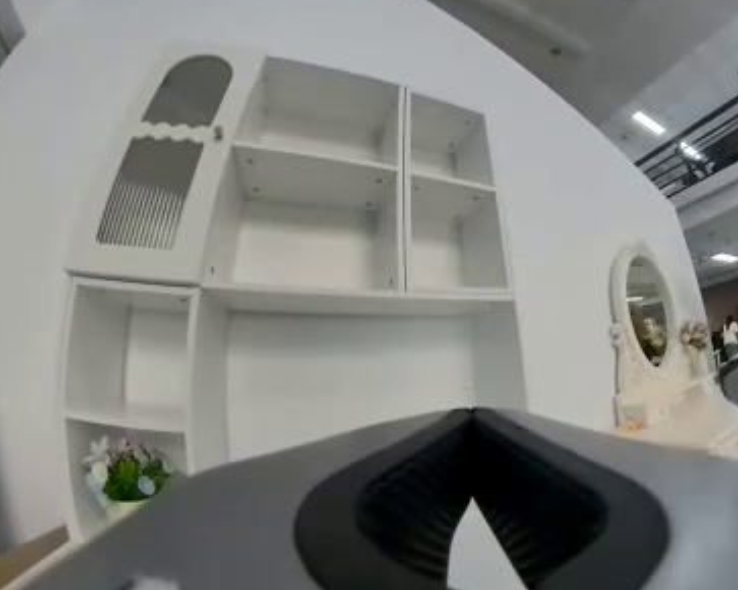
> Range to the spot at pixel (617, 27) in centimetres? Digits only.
262.1
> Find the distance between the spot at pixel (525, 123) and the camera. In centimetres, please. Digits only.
122.8
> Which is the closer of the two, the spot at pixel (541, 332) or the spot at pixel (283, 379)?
spot at pixel (283, 379)
